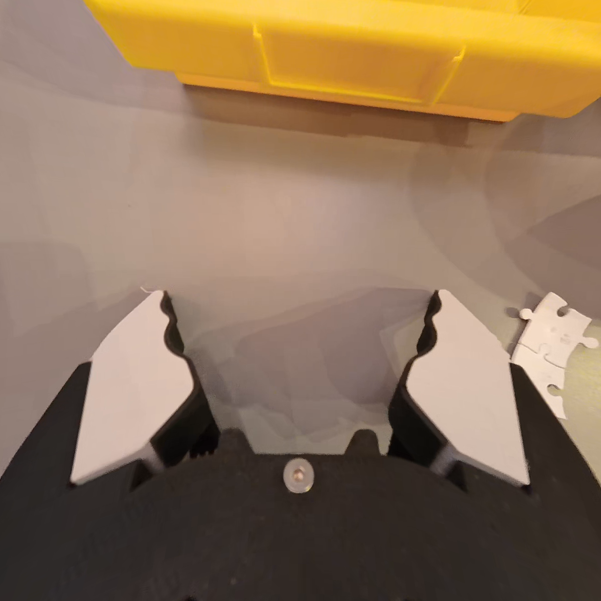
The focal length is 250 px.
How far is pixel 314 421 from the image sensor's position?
13.0cm

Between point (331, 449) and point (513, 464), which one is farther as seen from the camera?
point (331, 449)

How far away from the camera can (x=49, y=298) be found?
5.44 inches

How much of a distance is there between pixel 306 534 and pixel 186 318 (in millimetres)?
116

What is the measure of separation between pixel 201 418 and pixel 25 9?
261mm

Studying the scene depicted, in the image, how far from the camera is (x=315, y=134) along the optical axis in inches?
5.66

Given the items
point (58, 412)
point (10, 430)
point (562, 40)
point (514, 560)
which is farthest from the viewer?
point (10, 430)

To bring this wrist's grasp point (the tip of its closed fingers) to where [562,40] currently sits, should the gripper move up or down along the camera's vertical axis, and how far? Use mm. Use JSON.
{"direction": "up", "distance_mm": 83}

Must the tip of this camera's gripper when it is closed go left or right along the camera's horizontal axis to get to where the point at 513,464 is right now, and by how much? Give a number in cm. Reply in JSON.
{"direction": "right", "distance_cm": 4.6}

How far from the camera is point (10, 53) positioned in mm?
149

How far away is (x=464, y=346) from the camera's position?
0.08 metres

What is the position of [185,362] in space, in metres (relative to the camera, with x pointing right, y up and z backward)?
(-0.036, -0.019, -0.078)

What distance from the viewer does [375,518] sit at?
0.04m

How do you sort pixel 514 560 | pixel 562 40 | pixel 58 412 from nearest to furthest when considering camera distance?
pixel 514 560, pixel 58 412, pixel 562 40

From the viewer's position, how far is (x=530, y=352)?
0.13m

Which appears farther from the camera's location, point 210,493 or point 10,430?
point 10,430

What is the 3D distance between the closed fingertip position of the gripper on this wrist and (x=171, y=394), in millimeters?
90

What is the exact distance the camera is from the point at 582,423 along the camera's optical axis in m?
0.13

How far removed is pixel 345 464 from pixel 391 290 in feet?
0.33

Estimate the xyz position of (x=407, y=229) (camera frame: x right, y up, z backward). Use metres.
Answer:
(0.059, 0.039, -0.139)

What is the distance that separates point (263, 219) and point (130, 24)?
88 millimetres

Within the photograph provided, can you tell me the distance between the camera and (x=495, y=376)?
0.07m

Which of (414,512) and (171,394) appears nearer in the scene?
(414,512)

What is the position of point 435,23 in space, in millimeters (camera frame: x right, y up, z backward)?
(49, 100, -91)

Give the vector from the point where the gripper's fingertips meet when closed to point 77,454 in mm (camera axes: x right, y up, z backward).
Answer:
(-50, -45, 87)

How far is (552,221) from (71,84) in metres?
0.28

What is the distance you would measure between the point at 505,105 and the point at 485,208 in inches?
1.83
